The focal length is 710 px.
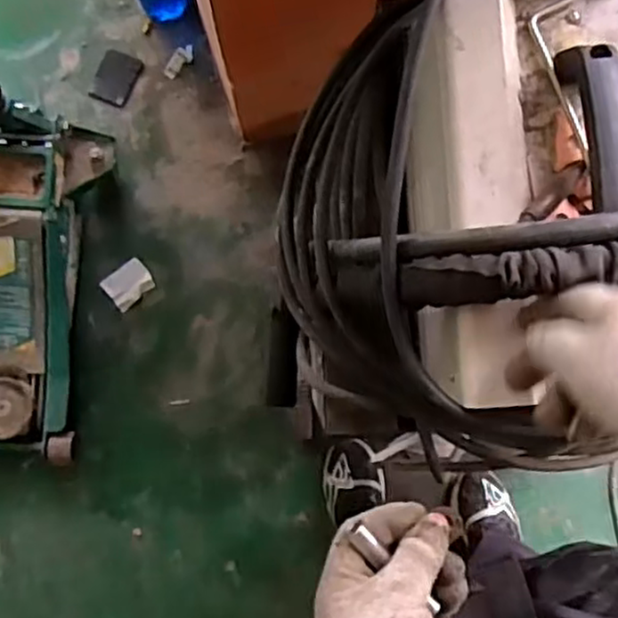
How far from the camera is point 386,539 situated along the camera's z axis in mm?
474

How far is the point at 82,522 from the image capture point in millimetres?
1291

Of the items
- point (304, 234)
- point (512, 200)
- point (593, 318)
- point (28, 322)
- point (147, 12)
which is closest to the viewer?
point (593, 318)

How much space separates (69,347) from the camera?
1.285 metres

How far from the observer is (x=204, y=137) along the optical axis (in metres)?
1.354

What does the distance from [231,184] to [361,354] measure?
81.6cm

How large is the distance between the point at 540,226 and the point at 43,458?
1.076m

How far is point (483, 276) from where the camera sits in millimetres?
471

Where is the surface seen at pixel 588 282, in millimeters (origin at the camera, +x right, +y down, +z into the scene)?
(176, -17, 447)

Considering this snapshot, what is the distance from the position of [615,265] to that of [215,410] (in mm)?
961

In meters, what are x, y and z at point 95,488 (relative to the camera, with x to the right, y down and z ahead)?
(-0.389, 0.327, 1.297)

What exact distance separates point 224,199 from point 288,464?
0.509m

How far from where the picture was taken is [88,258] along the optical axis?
1.326m

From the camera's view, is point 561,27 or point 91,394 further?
point 91,394

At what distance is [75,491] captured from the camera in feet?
4.240

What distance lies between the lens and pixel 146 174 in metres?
1.358

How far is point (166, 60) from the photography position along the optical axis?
137.2 cm

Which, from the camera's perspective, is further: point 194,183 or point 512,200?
point 194,183

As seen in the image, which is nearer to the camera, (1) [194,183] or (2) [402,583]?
(2) [402,583]

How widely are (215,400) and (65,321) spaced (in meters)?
0.301

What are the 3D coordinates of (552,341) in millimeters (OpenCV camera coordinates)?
(145, 19, 424)

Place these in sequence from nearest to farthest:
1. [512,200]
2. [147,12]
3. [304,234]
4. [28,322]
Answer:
[512,200]
[304,234]
[28,322]
[147,12]

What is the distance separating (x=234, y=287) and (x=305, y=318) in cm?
71.1
